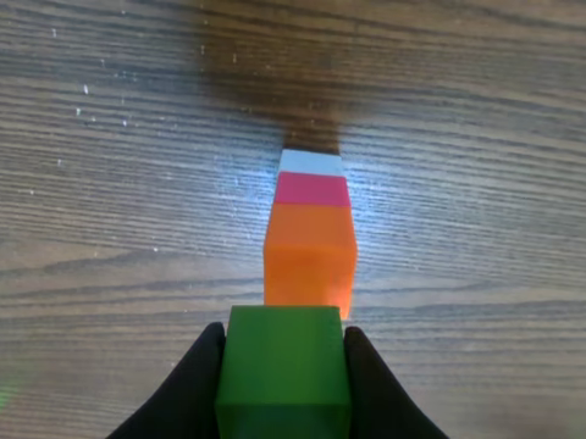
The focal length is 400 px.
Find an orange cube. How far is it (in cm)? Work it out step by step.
Position in the image: (310, 259)
Edges: (264, 255), (355, 263)
Apparent span = √((355 − 264)² + (263 − 255)²) = 91 px
Physical span ≈ 2.6 cm
Depth = focal length × physical span / apparent span = 400 × 2.6 / 91 = 11.4 cm
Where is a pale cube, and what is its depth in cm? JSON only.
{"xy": [310, 161], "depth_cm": 16.5}
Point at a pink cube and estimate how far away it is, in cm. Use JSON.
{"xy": [310, 189], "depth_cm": 14.1}
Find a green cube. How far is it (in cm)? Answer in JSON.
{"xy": [280, 373], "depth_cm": 8.2}
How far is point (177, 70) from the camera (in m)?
0.163
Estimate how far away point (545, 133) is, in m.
0.167
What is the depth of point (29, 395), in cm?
26.4
